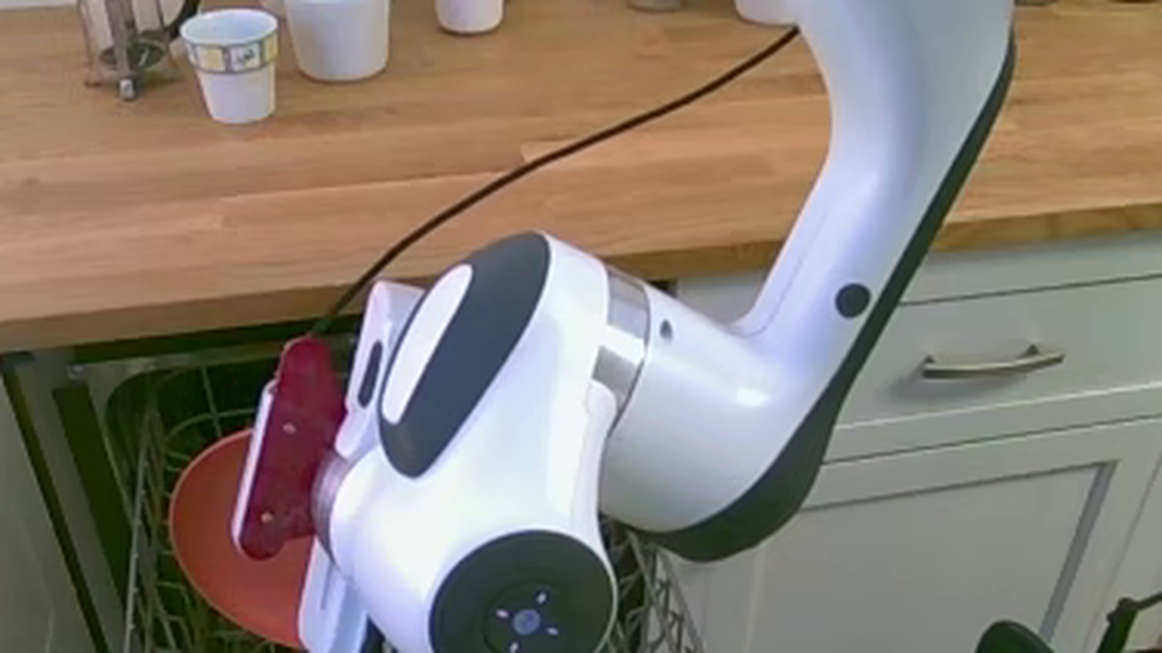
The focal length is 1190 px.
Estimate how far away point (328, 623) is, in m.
0.586
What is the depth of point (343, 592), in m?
0.582
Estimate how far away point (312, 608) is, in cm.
61.4
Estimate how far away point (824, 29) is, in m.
0.417
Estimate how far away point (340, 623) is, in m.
0.584
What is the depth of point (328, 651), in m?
0.585
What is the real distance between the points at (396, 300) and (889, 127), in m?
0.254
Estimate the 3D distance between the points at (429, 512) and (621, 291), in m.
0.116
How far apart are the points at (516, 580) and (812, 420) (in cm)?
15.2
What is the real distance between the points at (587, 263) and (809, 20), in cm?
12.1
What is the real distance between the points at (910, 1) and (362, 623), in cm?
36.7
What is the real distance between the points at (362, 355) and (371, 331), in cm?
1.5
